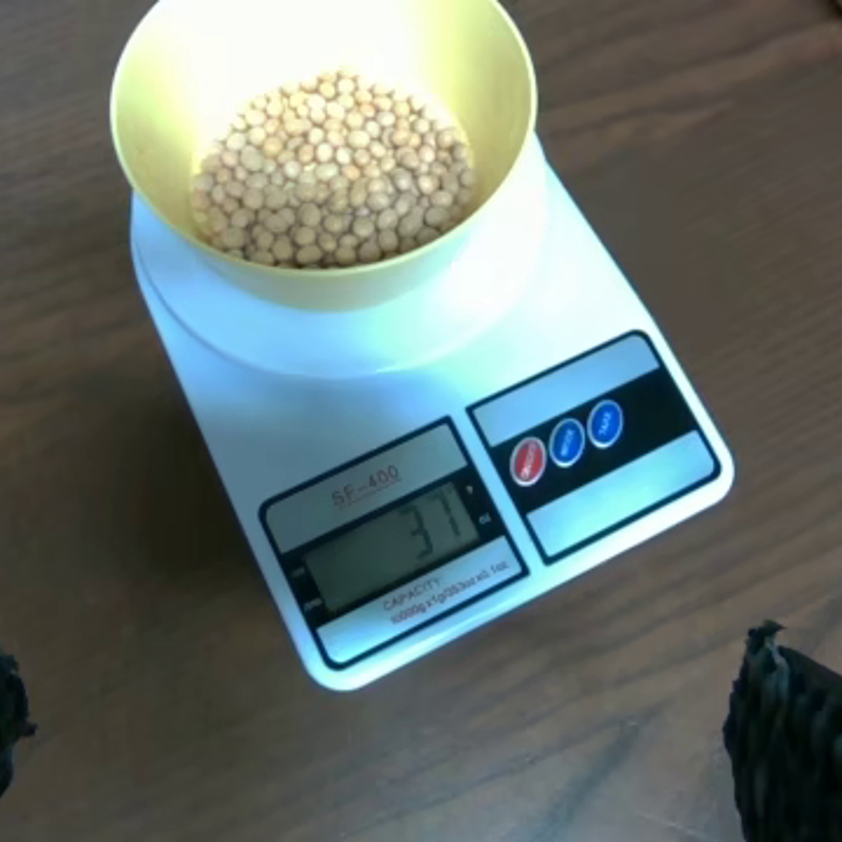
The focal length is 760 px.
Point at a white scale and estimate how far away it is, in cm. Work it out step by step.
Pixel: (328, 410)
Endpoints: (215, 460), (611, 262)
Apparent size = sqrt((611 - 215)**2 + (460 - 262)**2) = 443 px
Physical size ~ 15.0 cm
Depth = focal length * physical size / apparent size = 760 * 15.0 / 443 = 25.7 cm
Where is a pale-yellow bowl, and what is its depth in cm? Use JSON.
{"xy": [326, 143], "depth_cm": 24.7}
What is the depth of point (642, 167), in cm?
30.5
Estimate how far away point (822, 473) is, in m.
0.261
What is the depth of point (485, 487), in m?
0.239
